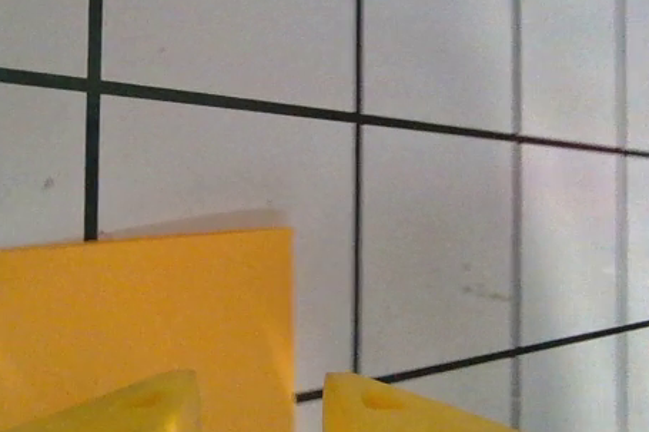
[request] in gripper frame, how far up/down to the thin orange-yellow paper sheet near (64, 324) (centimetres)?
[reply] 2.9 centimetres down
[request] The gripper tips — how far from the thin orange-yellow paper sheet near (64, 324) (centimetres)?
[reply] 8.0 centimetres
